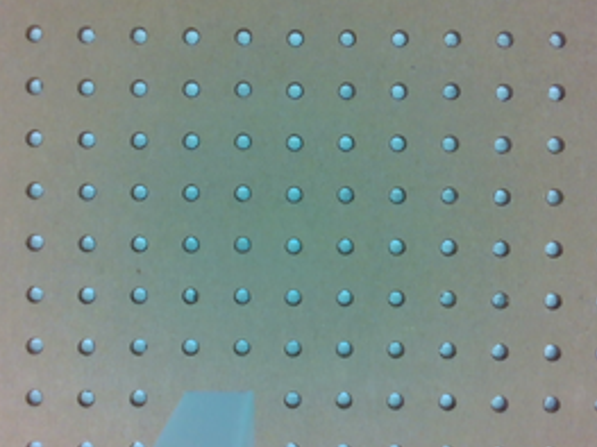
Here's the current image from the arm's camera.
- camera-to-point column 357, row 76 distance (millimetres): 338
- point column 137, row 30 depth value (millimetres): 339
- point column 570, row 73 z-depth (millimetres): 340
